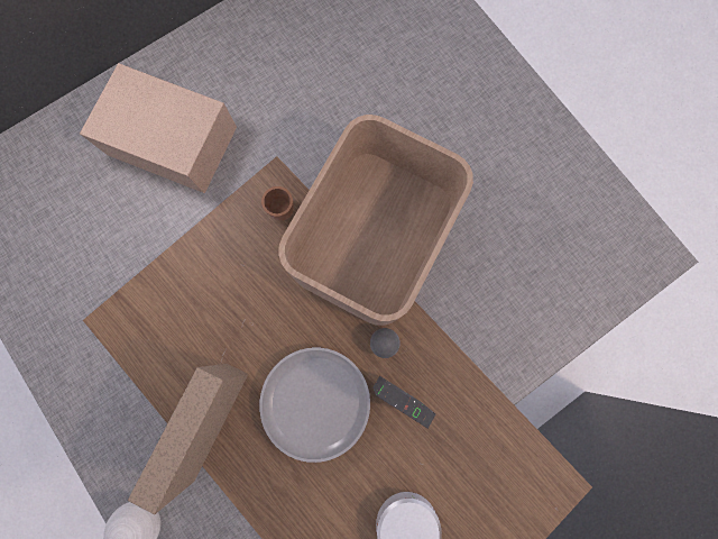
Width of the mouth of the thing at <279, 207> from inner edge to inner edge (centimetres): 3.8cm
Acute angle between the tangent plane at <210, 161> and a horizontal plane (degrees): 90 deg
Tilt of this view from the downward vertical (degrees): 10 deg
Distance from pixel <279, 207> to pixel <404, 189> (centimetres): 19.5cm
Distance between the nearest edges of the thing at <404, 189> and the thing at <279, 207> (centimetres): 3.1cm
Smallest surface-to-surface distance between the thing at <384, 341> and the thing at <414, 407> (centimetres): 2.6cm
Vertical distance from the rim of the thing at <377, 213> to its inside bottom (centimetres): 10.6cm
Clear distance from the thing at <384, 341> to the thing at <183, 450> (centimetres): 18.1cm
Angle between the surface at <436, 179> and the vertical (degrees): 1 deg
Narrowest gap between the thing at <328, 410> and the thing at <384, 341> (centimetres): 3.1cm
